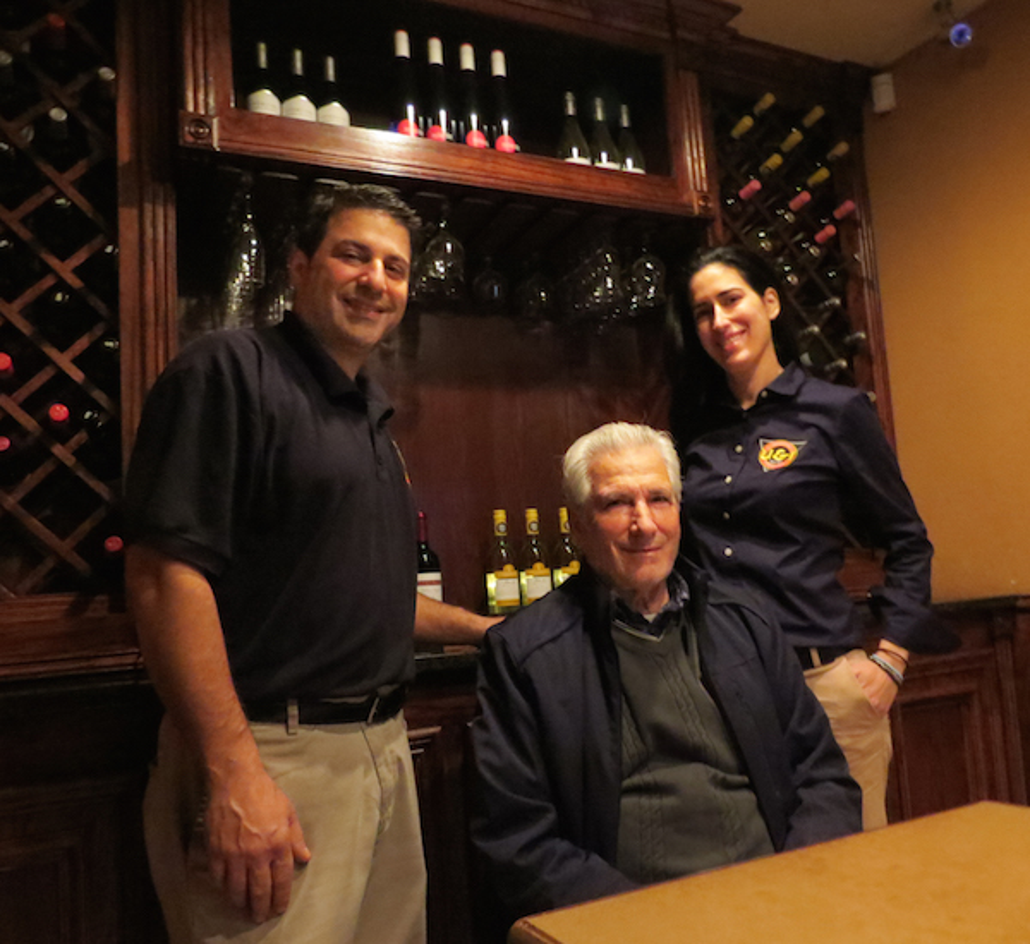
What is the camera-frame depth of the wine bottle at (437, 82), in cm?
202.1
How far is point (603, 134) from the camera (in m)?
2.188
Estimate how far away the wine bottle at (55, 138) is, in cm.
156.4
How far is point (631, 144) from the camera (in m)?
2.188
